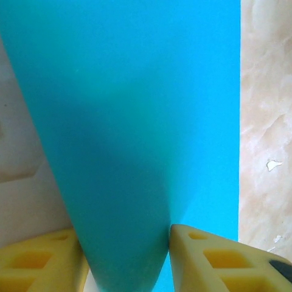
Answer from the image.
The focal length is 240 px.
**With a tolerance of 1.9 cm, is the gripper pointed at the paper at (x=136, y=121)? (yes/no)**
No

